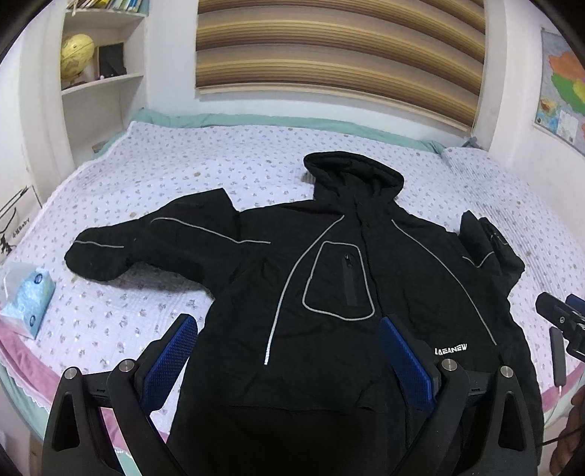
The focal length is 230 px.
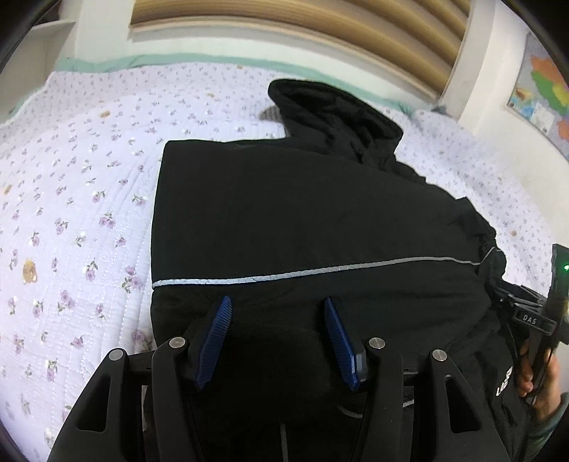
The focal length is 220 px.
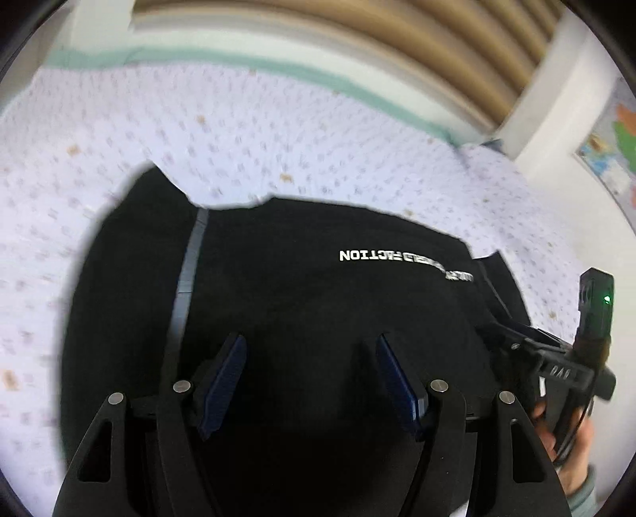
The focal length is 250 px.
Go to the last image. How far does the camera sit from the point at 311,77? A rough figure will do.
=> 61 cm
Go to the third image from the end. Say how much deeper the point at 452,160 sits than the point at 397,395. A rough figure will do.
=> 62 cm
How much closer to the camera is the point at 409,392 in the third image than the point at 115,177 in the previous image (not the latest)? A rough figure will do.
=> 10 cm
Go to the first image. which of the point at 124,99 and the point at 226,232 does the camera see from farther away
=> the point at 124,99
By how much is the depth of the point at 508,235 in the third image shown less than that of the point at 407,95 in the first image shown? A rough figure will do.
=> 24 cm
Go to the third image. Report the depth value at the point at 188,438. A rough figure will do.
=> 5 cm
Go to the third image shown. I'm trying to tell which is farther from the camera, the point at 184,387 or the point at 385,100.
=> the point at 385,100
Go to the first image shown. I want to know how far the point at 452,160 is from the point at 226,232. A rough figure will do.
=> 101 cm
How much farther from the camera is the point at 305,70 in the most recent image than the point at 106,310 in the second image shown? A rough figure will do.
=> 49 cm
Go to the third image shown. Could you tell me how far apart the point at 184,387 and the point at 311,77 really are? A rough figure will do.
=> 86 cm
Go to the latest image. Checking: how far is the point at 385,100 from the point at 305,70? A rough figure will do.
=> 32 cm
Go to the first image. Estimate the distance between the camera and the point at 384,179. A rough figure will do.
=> 59 cm
